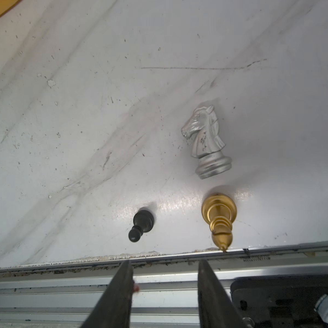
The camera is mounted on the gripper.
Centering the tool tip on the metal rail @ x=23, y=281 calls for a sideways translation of 7.7 inches to the left.
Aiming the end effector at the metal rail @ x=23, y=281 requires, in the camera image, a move down.
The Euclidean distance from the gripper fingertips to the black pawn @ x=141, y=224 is 3.2 inches.
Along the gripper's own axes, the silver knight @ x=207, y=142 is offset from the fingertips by 1.3 inches to the right, 1.4 inches up and 3.2 inches forward.
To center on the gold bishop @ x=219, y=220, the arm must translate right.
